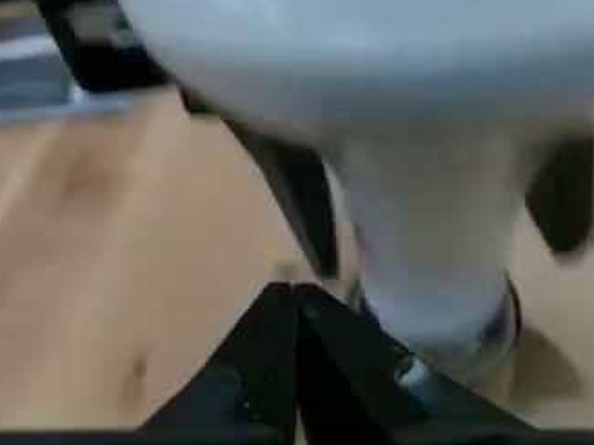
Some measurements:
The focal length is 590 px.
### Straight-line distance, the surface at <111, 106> to the surface at <411, 293>?
28.2 cm

### how far away is the surface at <516, 398> from the camera in this shot
20.2 cm

### How far away from the viewer does the surface at <104, 15> sit?
15.8 cm

### How much is the distance from the surface at <516, 398> to the surface at <29, 266>?
21.9 cm

### Along the viewing direction, how far away is the surface at <29, 266>?
27.8 cm

### How much distance lies between the surface at <13, 204> and the surface at <26, 218>, point to point?
1.8 cm

### Okay, how far behind the surface at <411, 293> does the surface at <13, 204> sit?
18.3 cm

